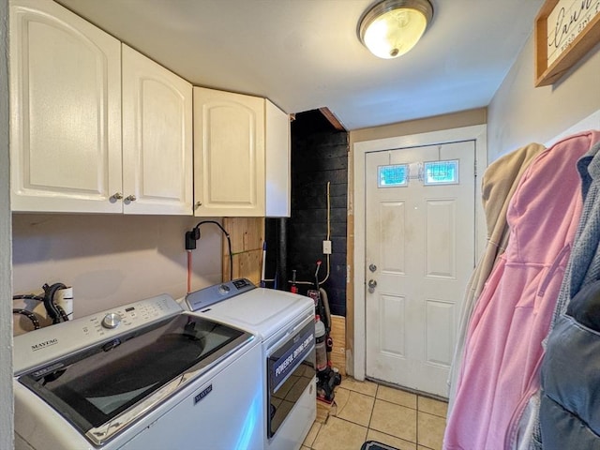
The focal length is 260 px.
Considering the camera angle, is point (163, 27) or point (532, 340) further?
point (163, 27)

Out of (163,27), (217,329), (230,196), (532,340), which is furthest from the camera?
(230,196)

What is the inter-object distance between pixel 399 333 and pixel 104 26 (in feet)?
8.41

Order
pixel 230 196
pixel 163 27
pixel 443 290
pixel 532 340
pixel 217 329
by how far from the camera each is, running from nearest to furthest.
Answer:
1. pixel 532 340
2. pixel 163 27
3. pixel 217 329
4. pixel 230 196
5. pixel 443 290

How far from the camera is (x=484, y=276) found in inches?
31.6

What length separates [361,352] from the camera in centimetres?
225

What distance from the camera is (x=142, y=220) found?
1.43 meters

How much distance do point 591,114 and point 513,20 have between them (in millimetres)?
585

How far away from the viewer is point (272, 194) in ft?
5.55

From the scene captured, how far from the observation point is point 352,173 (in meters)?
2.26

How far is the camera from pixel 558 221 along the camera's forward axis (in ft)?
1.97

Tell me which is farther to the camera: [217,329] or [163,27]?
[217,329]

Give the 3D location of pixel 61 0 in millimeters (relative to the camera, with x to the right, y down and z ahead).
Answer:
(-801, -754, 863)

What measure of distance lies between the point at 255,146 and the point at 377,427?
204cm

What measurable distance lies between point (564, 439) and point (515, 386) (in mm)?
235

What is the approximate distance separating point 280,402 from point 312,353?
1.33ft

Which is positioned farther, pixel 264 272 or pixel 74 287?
pixel 264 272

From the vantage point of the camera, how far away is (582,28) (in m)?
0.66

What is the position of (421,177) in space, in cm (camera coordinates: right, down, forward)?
(96, -37, 204)

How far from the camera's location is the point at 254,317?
1.33 metres

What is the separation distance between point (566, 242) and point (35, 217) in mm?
1727

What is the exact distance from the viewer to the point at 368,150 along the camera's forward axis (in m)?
2.20

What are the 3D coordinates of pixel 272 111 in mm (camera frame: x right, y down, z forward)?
(-178, -731, 1651)
